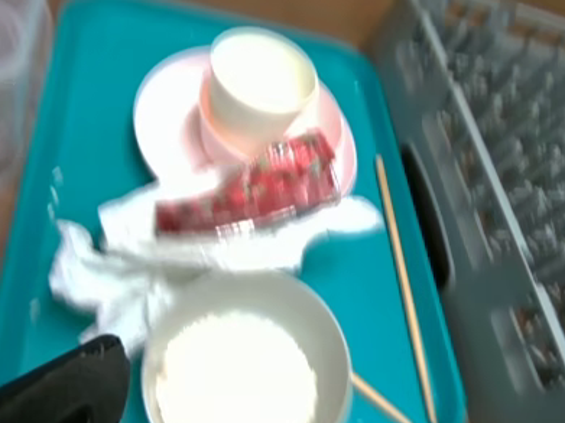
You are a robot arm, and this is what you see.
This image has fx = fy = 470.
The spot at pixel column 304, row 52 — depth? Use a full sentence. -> From the lens, the spot at pixel column 304, row 52 is about 490 mm away.
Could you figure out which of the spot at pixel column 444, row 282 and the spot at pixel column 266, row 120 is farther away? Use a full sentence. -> Depth comparison of the spot at pixel column 444, row 282 and the spot at pixel column 266, row 120: the farther is the spot at pixel column 444, row 282.
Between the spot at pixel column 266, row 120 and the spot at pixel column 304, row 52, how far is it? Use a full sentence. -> Taking depth into account, the spot at pixel column 304, row 52 and the spot at pixel column 266, row 120 are 200 mm apart.
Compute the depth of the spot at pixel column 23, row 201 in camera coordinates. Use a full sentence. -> The spot at pixel column 23, row 201 is at a depth of 321 mm.
